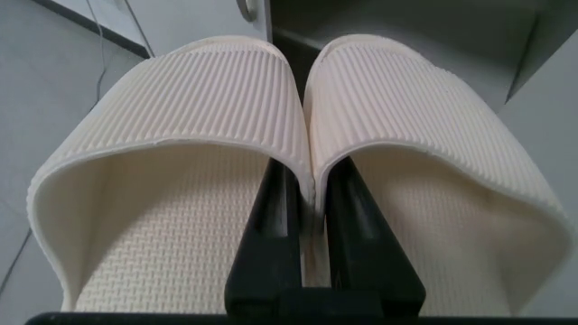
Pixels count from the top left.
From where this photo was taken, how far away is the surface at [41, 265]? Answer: Roughly 36.0 inches.
